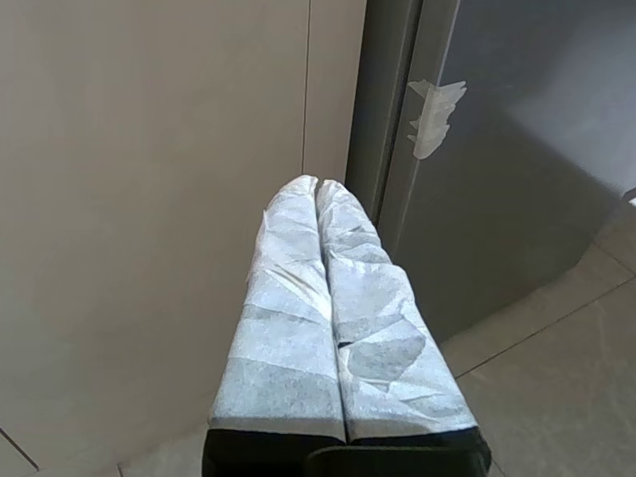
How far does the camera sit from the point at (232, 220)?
Close to 62.9cm.

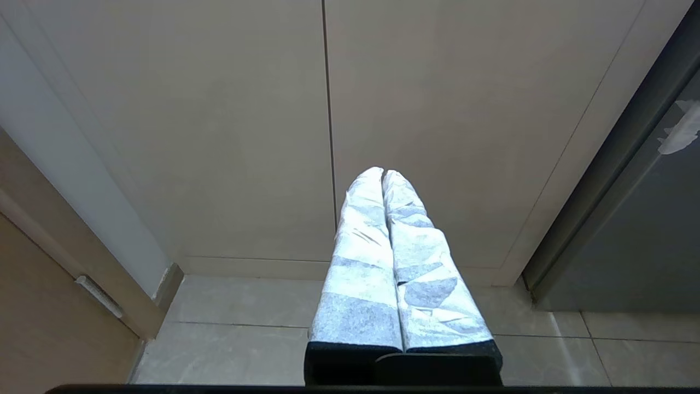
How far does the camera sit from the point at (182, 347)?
Close to 93.5cm.

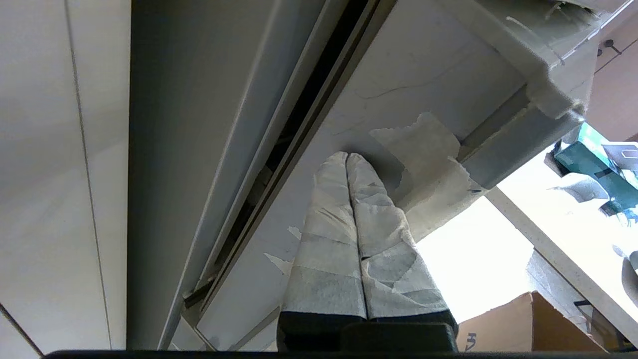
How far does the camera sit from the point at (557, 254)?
Close to 68.9cm.

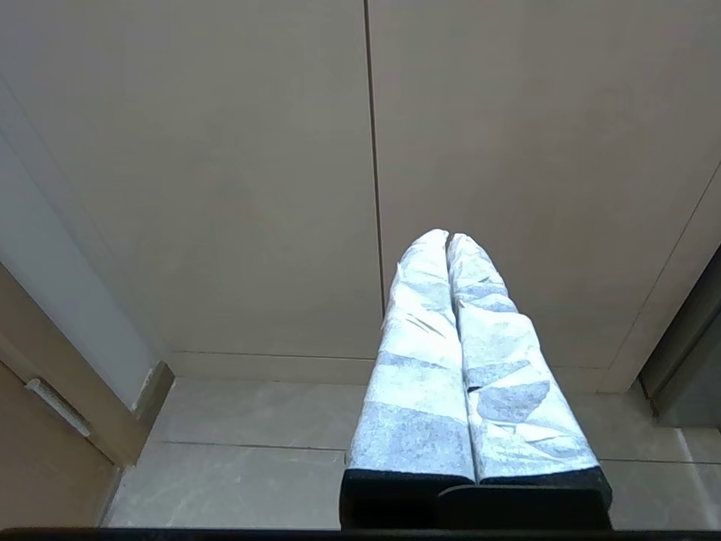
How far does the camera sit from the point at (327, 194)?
Close to 70.9cm.

